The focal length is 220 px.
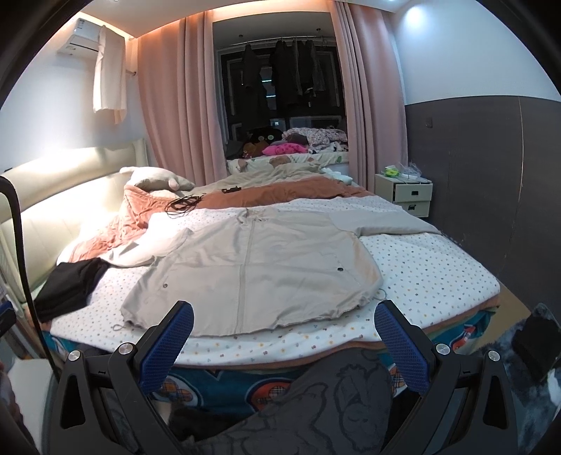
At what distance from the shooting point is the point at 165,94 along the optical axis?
1.483m

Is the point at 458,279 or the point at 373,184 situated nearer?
the point at 458,279

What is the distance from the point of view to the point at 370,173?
1845mm

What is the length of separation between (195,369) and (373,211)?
883 millimetres

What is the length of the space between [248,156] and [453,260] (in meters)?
2.107

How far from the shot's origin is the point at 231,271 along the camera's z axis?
0.539m

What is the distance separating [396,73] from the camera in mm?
1425

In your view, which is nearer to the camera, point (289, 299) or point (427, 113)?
point (289, 299)

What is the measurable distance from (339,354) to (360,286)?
170 mm

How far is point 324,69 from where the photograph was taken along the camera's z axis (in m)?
2.203

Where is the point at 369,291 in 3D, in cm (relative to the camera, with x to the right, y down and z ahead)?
(17.3, 10.1, 40.1)

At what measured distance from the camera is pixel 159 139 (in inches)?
65.97

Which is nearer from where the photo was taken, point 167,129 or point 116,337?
point 116,337

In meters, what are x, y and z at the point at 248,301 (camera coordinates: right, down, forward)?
(-0.074, 0.127, 0.443)

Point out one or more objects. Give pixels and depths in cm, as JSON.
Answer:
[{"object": "nightstand", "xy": [408, 195], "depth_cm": 154.3}]

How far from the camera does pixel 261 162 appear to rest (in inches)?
76.48

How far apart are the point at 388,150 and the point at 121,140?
2.577 meters

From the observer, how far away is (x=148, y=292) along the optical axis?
0.511 m
